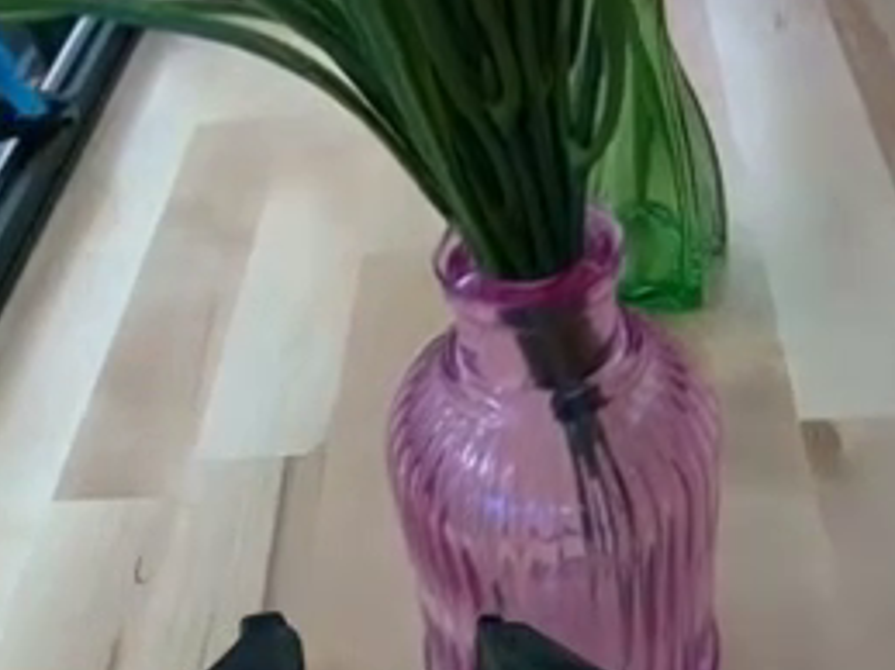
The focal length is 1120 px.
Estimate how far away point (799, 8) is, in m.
0.445
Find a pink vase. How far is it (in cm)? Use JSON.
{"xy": [554, 512], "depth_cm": 18.8}
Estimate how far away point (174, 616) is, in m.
0.306
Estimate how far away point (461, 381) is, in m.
0.192
